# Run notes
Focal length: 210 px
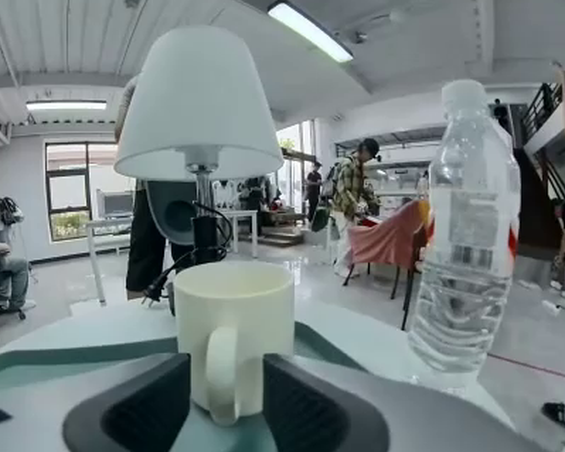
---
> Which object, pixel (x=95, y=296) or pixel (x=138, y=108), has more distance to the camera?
pixel (x=95, y=296)
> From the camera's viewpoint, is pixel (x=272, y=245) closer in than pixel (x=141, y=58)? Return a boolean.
false
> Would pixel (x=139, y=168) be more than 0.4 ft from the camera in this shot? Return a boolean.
true
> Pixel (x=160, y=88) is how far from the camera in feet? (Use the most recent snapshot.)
0.6 ft
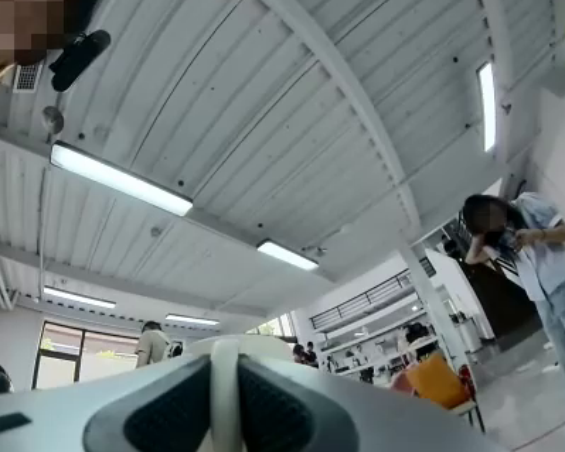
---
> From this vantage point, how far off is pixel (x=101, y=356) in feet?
10.0 ft
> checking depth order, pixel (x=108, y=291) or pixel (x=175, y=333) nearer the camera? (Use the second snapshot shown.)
pixel (x=108, y=291)
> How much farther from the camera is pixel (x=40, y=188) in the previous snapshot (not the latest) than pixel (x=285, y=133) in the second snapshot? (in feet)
1.9 ft
